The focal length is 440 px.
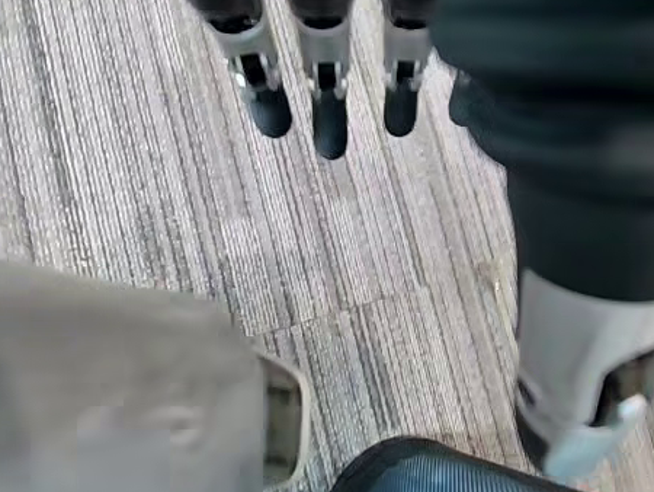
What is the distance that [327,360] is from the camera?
0.417 m

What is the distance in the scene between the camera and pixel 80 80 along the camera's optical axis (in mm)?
390

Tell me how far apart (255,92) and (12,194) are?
0.959ft

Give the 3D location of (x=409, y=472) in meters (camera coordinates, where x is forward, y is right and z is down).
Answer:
(0.361, 0.068, 0.184)

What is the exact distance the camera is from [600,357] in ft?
0.206

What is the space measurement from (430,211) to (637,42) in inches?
17.73

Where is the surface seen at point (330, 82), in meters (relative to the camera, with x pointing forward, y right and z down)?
(0.154, 0.002, -0.058)

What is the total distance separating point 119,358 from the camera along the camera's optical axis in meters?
0.114

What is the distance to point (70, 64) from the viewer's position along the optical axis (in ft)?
1.279

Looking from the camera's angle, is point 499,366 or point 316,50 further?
point 499,366

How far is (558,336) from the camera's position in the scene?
0.065 m

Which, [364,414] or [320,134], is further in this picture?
[364,414]

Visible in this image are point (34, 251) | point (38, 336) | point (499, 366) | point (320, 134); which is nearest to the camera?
point (38, 336)

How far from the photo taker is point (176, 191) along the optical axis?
39.9 centimetres

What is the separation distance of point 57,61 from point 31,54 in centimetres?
1.9

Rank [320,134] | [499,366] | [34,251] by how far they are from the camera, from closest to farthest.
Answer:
1. [320,134]
2. [34,251]
3. [499,366]

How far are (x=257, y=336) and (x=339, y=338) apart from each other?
7.7 centimetres

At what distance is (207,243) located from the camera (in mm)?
399

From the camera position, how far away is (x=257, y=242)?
414 mm

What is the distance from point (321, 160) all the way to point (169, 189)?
5.76 inches

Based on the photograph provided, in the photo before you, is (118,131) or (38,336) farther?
(118,131)

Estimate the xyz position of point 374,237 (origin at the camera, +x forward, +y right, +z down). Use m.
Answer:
(0.453, 0.050, -0.009)
